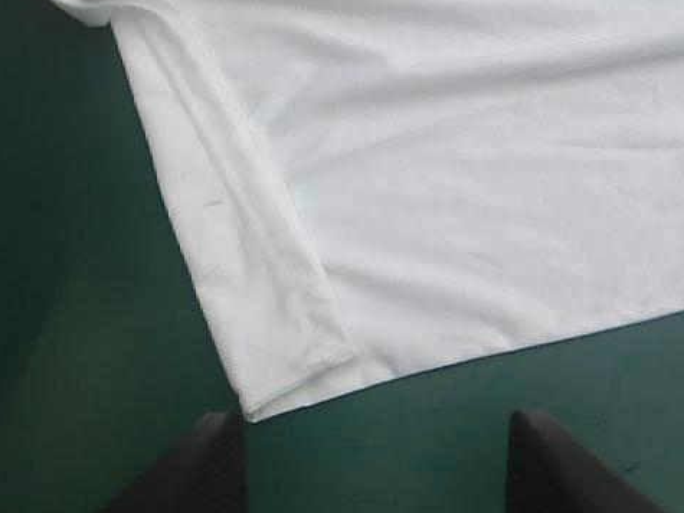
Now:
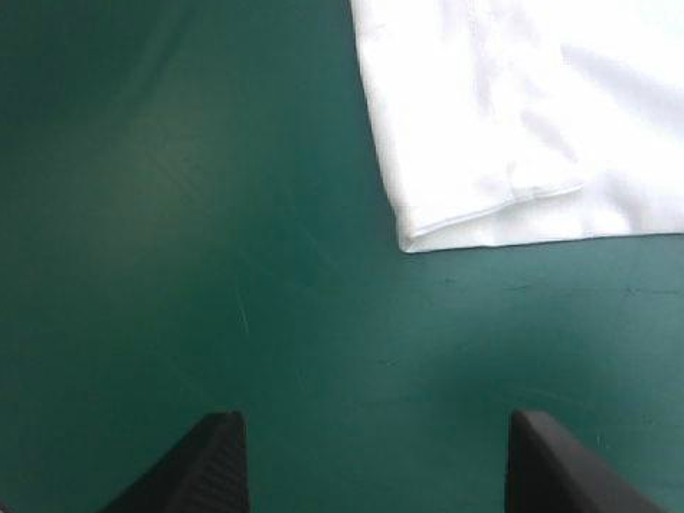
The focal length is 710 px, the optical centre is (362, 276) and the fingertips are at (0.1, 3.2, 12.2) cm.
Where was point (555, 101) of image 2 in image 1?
[326, 302]
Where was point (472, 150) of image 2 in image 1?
[280, 344]
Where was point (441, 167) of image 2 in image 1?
[262, 360]
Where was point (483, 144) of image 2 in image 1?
[286, 339]
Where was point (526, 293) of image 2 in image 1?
[337, 432]
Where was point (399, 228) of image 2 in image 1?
[242, 407]
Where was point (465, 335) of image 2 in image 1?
[303, 471]
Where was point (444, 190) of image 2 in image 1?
[267, 375]
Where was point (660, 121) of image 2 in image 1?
[394, 303]
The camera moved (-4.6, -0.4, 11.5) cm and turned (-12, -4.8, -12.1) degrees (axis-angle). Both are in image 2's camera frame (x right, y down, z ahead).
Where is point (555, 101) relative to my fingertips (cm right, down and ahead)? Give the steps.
Match in image 1: (326, 302)
Lens distortion: small
Without the rotation = (326, 302) rotated by (12, 4.8, 12.1) degrees = (396, 151)
Disparity in x = 396 − 555 = -159 px
Pixels from centre = 396 − 362 = 34 px
Depth = (focal length × move right − pixels from centre × move ahead) ÷ disparity = (710 × (-4.6) − 34 × 11.5) ÷ (-159) = (-3266 − 391) ÷ (-159) = -3657 ÷ (-159) = 23.0 cm
Right of the camera = (x − centre x) × depth ÷ focal length = (555 − 362) × 23.0 ÷ 710 = 6.3 cm
Down from the camera = (y − centre y) × depth ÷ focal length = (101 − 276) × 23.0 ÷ 710 = -5.7 cm
Offset = (right, down, depth) − fingertips = (6.3, -5.7, 23.0) − (0.1, 3.2, 12.2) = (6.2, -8.9, 10.8) cm
If I closed now, would that point be between the fingertips? no
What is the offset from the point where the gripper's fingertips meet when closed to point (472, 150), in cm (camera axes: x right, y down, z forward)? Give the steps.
Match in image 1: (280, 344)
Lens distortion: small
Without the rotation = (280, 344) rotated by (12, 4.8, 12.1) degrees = (343, 183)
Disparity in x = 343 − 472 = -129 px
Pixels from centre = 343 − 362 = -19 px
Depth = (focal length × move right − pixels from centre × move ahead) ÷ disparity = (710 × (-4.6) − (-19) × 11.5) ÷ (-129) = (-3266 − (-218.5)) ÷ (-129) = -3047.5 ÷ (-129) = 23.6 cm
Right of the camera = (x − centre x) × depth ÷ focal length = (472 − 362) × 23.6 ÷ 710 = 3.7 cm
Down from the camera = (y − centre y) × depth ÷ focal length = (150 − 276) × 23.6 ÷ 710 = -4.2 cm
Offset = (right, down, depth) − fingertips = (3.7, -4.2, 23.6) − (0.1, 3.2, 12.2) = (3.6, -7.4, 11.4) cm
If I closed now, would that point be between the fingertips? no
